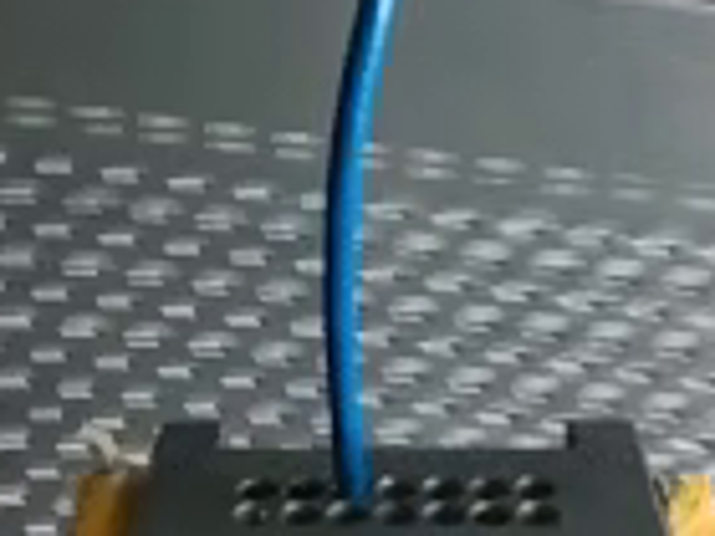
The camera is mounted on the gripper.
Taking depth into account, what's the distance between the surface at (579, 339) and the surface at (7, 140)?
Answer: Estimated: 18.2 cm.
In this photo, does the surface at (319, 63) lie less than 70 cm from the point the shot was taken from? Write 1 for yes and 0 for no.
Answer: 1
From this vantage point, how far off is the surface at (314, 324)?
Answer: Estimated at 46.9 cm.
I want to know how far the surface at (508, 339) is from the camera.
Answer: Looks like 46.6 cm.
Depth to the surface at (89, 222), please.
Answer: The camera is 46.7 cm from the surface at (89, 222).
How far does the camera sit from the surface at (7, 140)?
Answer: Roughly 46.2 cm.
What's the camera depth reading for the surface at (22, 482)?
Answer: The camera is 49.2 cm from the surface at (22, 482).
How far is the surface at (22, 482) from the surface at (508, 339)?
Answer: It comes to 16.2 cm.
